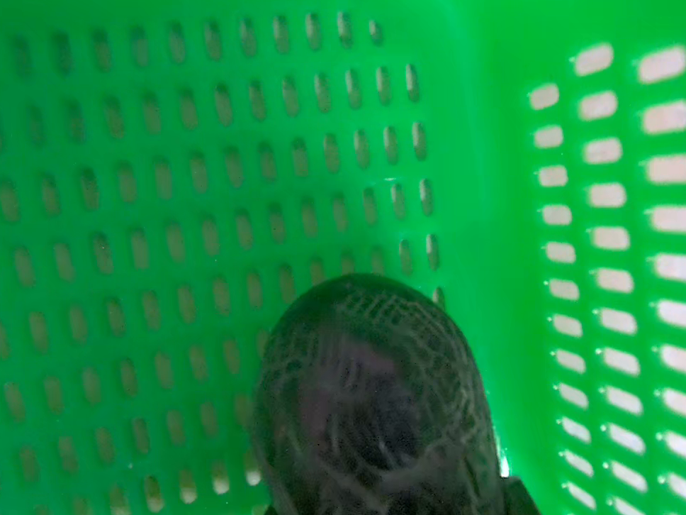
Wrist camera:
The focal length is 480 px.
Check: the point at <528, 277> nearer than 0.05 metres to camera? Answer in JSON. Answer: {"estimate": false}
what is distance of the point at <572, 4> to the camera
(in metres) Answer in JSON. Answer: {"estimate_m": 0.07}
Okay, how far behind the point at <684, 223> does the point at <133, 225> sit (metres)? Answer in JSON. Answer: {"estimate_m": 0.03}
Can you tell how far the point at <572, 436> is from the camera (metres)? Answer in JSON. Answer: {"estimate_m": 0.10}
which of the point at <9, 325> and the point at <597, 0> does the camera see from farther away
Answer in JSON. Answer: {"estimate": "point at <9, 325>"}
